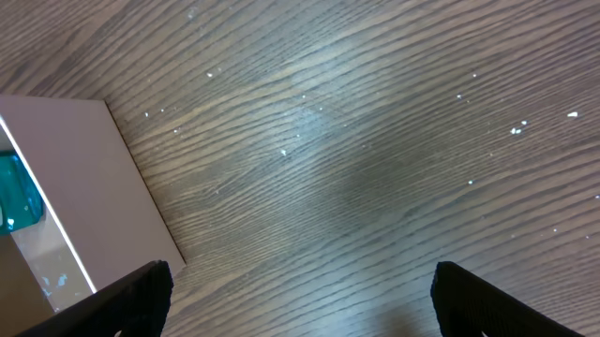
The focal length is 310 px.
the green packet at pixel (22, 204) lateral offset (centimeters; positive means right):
-28
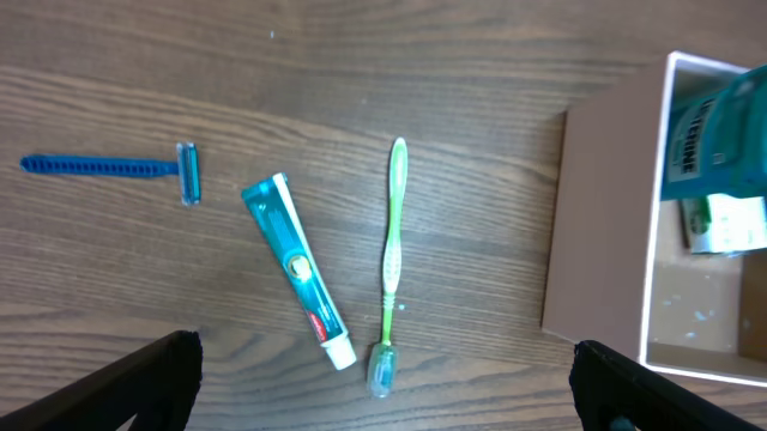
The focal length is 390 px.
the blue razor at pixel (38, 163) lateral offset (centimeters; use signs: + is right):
-24
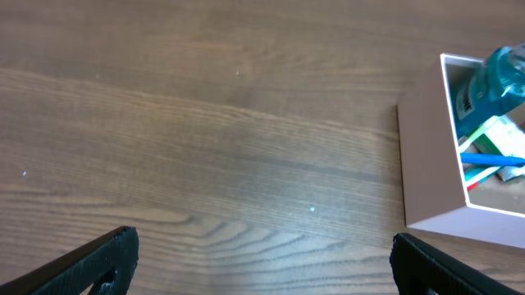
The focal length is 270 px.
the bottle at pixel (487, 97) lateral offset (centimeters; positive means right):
23
